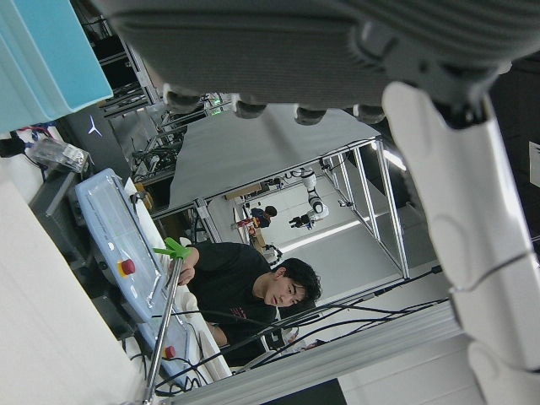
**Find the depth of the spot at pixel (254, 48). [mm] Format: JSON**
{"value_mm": 80}

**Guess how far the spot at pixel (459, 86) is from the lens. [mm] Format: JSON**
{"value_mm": 71}

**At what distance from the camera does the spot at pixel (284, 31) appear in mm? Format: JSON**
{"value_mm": 76}

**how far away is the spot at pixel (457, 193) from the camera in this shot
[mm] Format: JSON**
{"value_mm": 81}

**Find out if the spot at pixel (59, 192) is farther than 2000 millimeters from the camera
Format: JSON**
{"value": false}

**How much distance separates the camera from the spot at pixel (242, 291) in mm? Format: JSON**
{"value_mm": 1867}

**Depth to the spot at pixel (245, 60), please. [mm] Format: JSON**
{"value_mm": 83}

